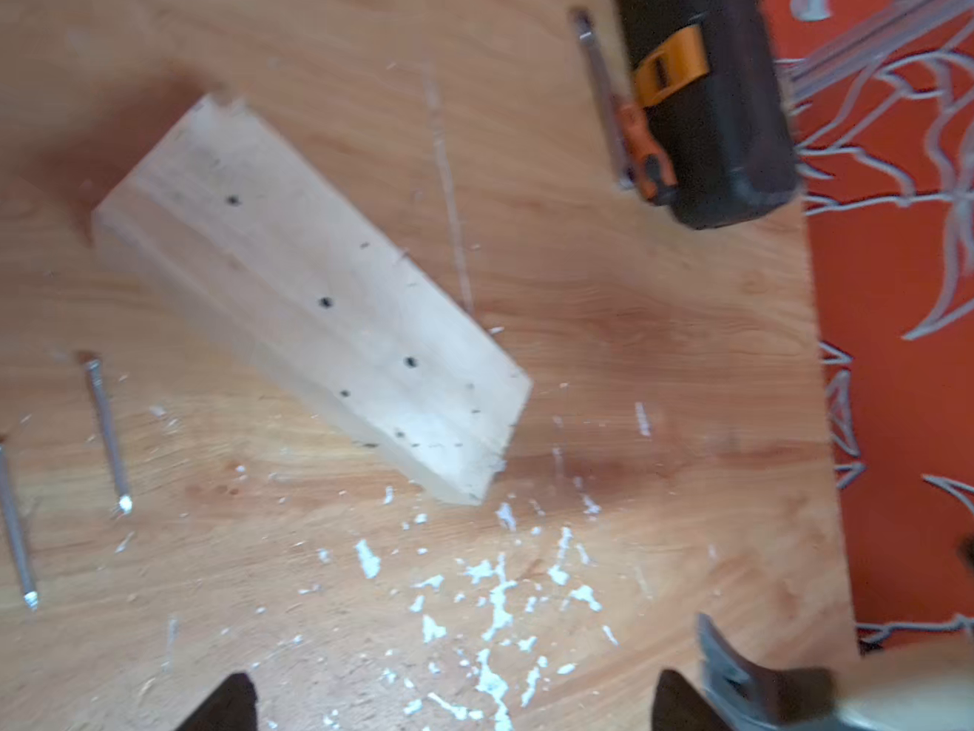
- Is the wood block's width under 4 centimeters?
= no
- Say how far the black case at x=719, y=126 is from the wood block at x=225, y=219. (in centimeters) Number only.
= 40.4
